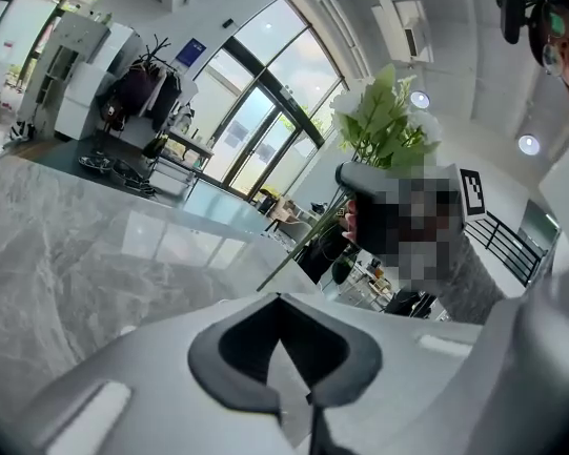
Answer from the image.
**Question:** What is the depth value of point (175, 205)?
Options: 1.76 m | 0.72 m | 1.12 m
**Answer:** 1.76 m

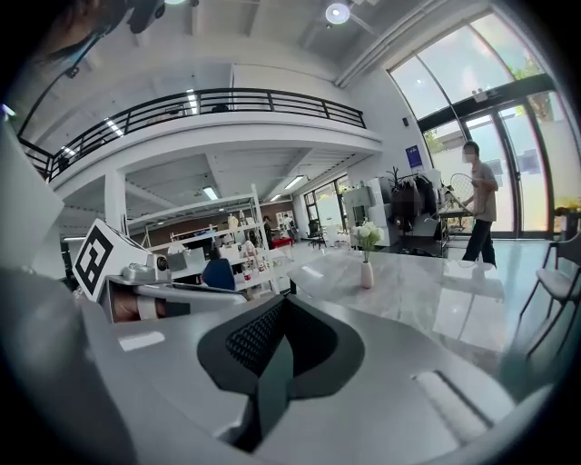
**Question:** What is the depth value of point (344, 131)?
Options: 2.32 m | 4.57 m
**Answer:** 2.32 m

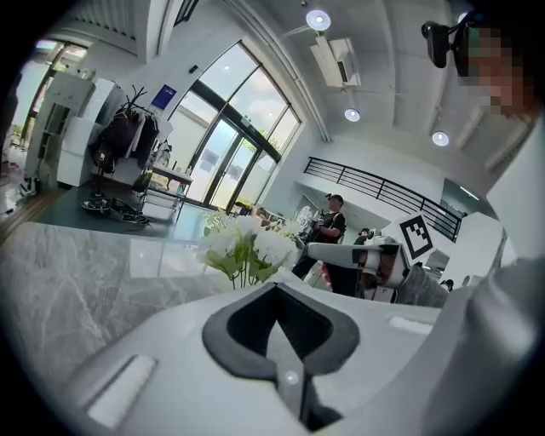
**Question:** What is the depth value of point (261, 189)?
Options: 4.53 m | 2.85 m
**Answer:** 4.53 m

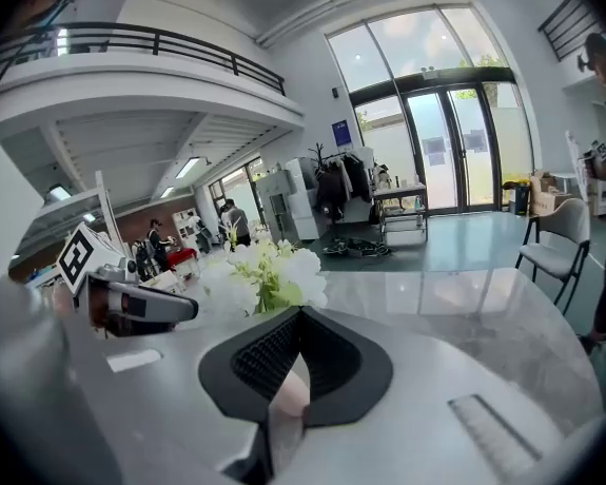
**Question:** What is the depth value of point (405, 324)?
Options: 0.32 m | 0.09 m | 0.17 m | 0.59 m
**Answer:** 0.32 m

